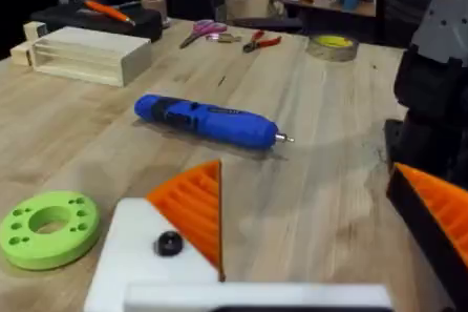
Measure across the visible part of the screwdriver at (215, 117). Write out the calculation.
Actual span ~ 4.3 cm
Opposite edges: (210, 138), (218, 106)
Span in pixels = sqrt((218 - 210)**2 + (138 - 106)**2) = 33 px
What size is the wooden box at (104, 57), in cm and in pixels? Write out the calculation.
Actual span ~ 20.7 cm
Opposite edges: (32, 46), (149, 65)
Span in pixels = sqrt((149 - 32)**2 + (65 - 46)**2) = 119 px
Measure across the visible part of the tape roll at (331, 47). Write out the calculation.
Actual span ~ 10.2 cm
Opposite edges: (307, 48), (357, 48)
Span in pixels = 357 - 307 = 50 px
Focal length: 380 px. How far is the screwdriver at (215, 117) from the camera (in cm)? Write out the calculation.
Distance = focal length * actual span / span in pixels = 380 * 4.3 / 33 = 49.5 cm
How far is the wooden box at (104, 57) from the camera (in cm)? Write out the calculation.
Distance = focal length * actual span / span in pixels = 380 * 20.7 / 119 = 66.1 cm
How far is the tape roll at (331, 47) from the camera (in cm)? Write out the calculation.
Distance = focal length * actual span / span in pixels = 380 * 10.2 / 50 = 77.5 cm
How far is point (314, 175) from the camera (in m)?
0.465
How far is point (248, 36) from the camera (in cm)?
91.1
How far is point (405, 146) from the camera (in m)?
0.467
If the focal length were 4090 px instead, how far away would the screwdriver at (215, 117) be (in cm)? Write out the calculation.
Distance = focal length * actual span / span in pixels = 4090 * 4.3 / 33 = 532.9 cm
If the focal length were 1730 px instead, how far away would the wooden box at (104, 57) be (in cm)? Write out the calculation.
Distance = focal length * actual span / span in pixels = 1730 * 20.7 / 119 = 300.9 cm
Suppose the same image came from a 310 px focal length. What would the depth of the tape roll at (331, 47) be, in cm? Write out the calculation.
Distance = focal length * actual span / span in pixels = 310 * 10.2 / 50 = 63.2 cm
